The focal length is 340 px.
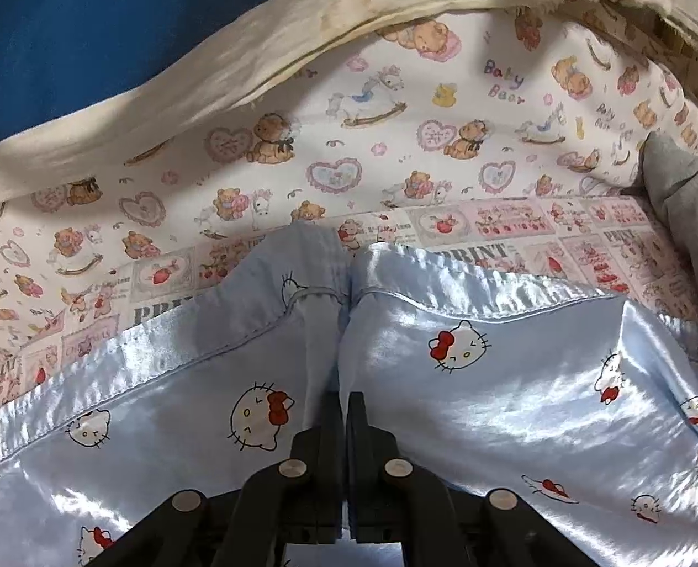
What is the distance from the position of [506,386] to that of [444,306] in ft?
0.160

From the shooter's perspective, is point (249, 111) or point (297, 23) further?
point (249, 111)

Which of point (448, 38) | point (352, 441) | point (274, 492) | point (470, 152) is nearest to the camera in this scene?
point (274, 492)

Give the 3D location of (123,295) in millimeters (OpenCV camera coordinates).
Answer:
(-133, 4, 168)

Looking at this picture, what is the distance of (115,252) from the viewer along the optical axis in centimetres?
20.5

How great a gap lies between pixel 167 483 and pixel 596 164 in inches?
15.26

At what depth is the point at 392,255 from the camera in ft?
0.544

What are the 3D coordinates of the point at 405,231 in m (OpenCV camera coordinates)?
(0.034, -0.033, 0.206)

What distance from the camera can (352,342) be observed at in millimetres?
142

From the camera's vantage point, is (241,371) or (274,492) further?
(241,371)

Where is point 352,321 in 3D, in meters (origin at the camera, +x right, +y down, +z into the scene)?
(0.001, 0.017, 0.147)

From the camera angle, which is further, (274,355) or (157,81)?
(274,355)

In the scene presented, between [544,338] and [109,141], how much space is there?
198 mm

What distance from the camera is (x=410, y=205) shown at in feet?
0.801

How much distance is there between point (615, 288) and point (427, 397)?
0.592 ft

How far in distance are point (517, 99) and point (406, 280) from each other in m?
0.149

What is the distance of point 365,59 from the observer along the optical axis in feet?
0.491

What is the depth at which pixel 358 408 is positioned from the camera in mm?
108

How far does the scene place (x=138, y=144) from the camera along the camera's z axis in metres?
0.089

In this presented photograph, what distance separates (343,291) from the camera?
0.160 metres

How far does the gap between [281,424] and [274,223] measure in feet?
0.466

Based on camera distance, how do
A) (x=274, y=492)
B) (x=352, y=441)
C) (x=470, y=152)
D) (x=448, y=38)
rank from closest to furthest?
(x=274, y=492), (x=352, y=441), (x=448, y=38), (x=470, y=152)

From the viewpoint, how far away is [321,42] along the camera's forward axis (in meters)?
0.116
